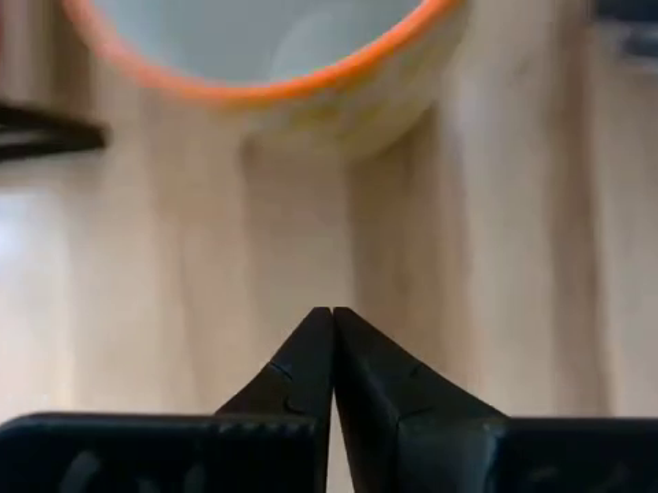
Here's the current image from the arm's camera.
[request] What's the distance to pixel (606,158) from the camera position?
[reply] approximately 6.4 inches
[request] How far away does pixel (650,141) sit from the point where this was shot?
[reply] approximately 6.3 inches
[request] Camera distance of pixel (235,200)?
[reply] approximately 7.3 inches
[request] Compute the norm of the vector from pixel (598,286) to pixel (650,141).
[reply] approximately 2.1 inches
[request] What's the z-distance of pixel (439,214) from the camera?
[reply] approximately 6.8 inches
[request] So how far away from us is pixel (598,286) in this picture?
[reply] approximately 6.4 inches
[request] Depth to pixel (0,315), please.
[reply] approximately 8.1 inches
